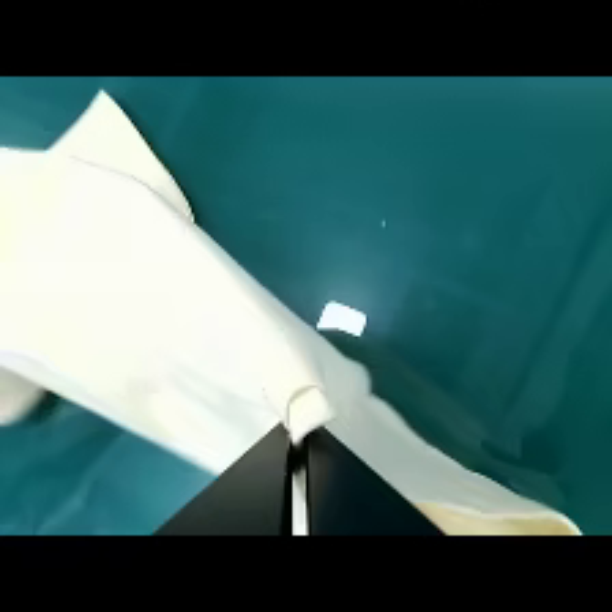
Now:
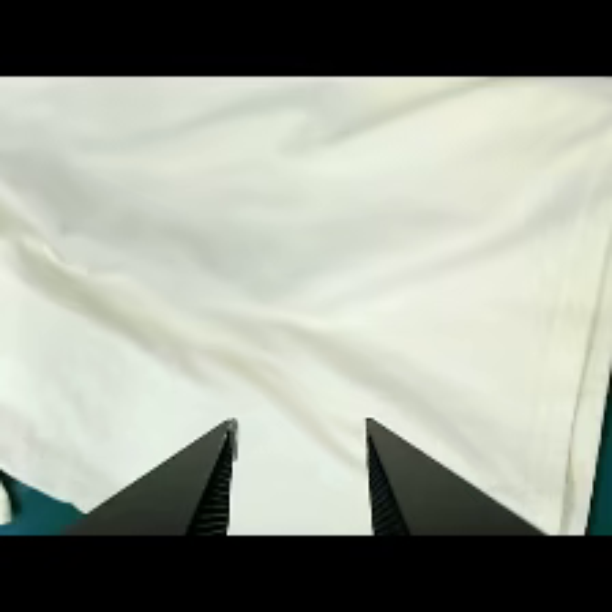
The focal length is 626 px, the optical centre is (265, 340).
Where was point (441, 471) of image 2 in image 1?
on the gripper
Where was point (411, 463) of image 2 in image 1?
on the gripper
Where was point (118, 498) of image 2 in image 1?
on the gripper
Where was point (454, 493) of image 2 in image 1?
on the gripper
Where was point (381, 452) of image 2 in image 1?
on the gripper
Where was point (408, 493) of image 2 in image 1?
on the gripper
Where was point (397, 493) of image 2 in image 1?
on the gripper
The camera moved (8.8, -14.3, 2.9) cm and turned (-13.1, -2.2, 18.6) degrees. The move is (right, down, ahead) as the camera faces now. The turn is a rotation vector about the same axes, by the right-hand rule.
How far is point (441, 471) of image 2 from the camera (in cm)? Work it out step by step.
Match in image 1: it moves with the camera, so can't triangulate
Depth by eye: about 13.2 cm
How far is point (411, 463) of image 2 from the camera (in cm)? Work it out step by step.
Match in image 1: it moves with the camera, so can't triangulate
Depth by eye: about 13.7 cm
